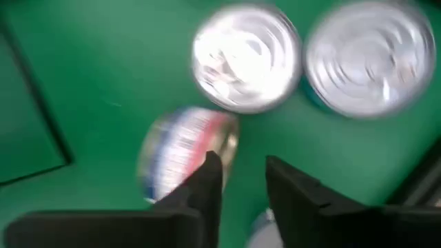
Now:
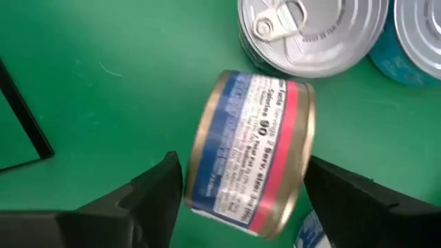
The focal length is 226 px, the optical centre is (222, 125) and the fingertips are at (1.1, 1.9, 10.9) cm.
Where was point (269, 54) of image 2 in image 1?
[217, 95]
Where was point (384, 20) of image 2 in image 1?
[299, 73]
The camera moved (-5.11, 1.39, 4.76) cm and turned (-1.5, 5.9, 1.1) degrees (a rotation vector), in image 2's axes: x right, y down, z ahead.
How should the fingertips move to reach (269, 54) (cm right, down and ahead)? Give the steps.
In image 1: (217, 95)
Lens distortion: small
Corrected for the turn = (217, 95) rotated by (1.5, -5.9, -1.1) degrees = (193, 89)
Parallax in x = 193 - 269 = -76 px
Pixels from centre = 193 - 222 = -29 px
Depth = (focal length * move right - pixels from centre * move ahead) / parallax = (226 * (-5.11) - (-29) * 4.76) / (-76) = (-1154.86 - (-138.04)) / (-76) = -1016.82 / (-76) = 13.4 cm
Right of the camera = (x - centre x) * depth / focal length = (269 - 222) * 13.4 / 226 = 2.8 cm
Down from the camera = (y - centre y) * depth / focal length = (54 - 125) * 13.4 / 226 = -4.2 cm
From the fingertips = (right, down, depth) - fingertips = (2.8, -4.2, 13.4) - (1.1, 1.9, 10.9) = (1.7, -6.1, 2.5) cm
Between the fingers? no
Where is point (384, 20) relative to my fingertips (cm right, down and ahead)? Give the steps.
In image 1: (299, 73)
Lens distortion: small
Corrected for the turn = (299, 73) rotated by (1.5, -5.9, -1.1) degrees = (273, 67)
Parallax in x = 273 - 384 = -111 px
Pixels from centre = 273 - 222 = 51 px
Depth = (focal length * move right - pixels from centre * move ahead) / parallax = (226 * (-5.11) - 51 * 4.76) / (-111) = (-1154.86 - 242.76) / (-111) = -1397.62 / (-111) = 12.6 cm
Right of the camera: about 9.2 cm
Down from the camera: about -5.9 cm
From the fingertips = (right, down, depth) - fingertips = (9.2, -5.9, 12.6) - (1.1, 1.9, 10.9) = (8.1, -7.8, 1.7) cm
Between the fingers? no
